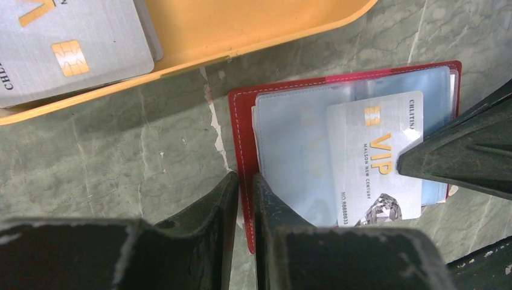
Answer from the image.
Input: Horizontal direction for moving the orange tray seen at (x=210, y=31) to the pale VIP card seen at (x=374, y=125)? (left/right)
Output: Right.
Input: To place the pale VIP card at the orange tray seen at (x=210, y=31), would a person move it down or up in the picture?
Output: Up.
